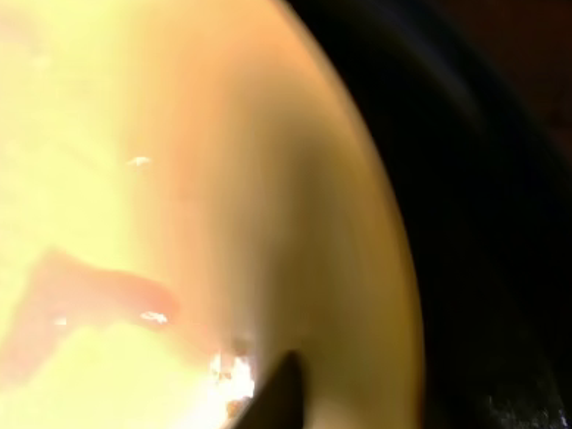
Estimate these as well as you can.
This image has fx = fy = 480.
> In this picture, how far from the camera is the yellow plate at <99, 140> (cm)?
It's about 10.6cm away.
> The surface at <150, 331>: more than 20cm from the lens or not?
No
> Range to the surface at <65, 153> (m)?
Looks like 0.108m.
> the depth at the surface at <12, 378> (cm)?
Its depth is about 11.7cm.
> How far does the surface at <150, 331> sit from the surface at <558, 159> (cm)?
About 9.3cm.
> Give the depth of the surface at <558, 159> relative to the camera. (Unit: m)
Close to 0.088m.
